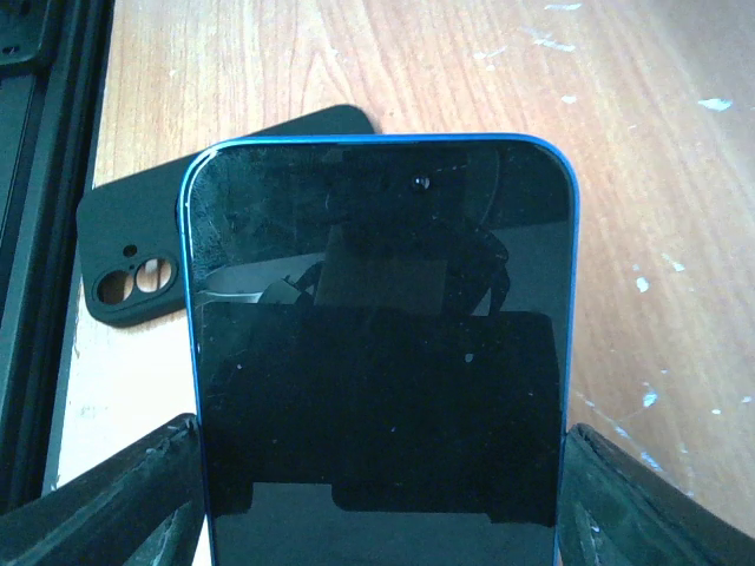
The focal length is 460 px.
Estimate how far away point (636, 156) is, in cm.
22.0
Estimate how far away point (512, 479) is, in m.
0.09
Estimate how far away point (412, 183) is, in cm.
8.2
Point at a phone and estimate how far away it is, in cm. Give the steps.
Pixel: (379, 282)
Edges: (193, 350), (569, 349)
Span in pixels = sqrt((569 - 193)^2 + (350 - 349)^2) = 376 px
Actual span ≈ 7.1 cm
Distance = focal length * actual span / span in pixels = 460 * 7.1 / 376 = 8.7 cm
